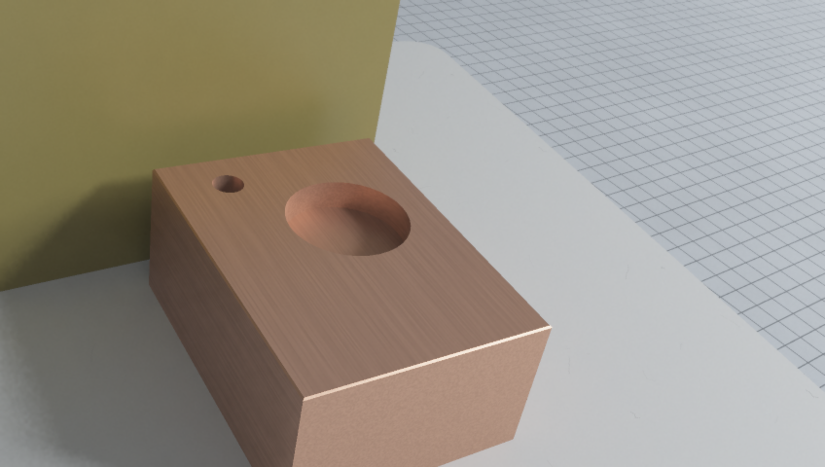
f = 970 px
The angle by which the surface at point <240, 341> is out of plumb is 0°.
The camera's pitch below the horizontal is 34°.
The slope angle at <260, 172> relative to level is 0°.
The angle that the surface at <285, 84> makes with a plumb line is 0°.
